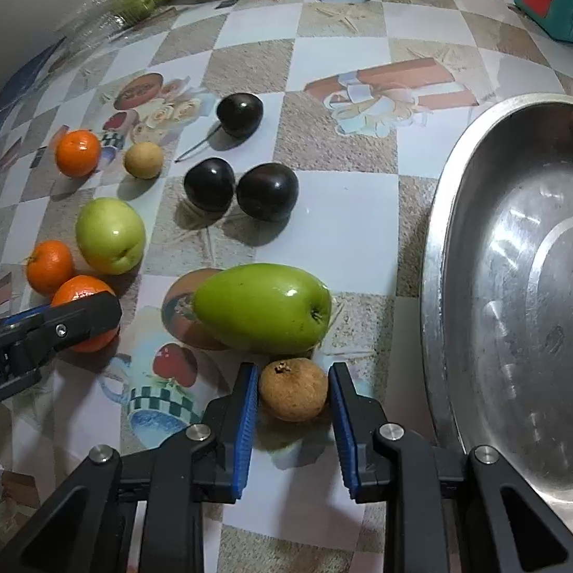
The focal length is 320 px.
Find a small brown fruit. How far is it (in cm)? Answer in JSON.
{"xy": [292, 387], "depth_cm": 11.1}
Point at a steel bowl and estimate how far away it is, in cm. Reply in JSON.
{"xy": [553, 260], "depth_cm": 12.0}
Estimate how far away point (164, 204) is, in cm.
17.4
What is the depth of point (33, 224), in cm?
20.8
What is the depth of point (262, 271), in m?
0.117
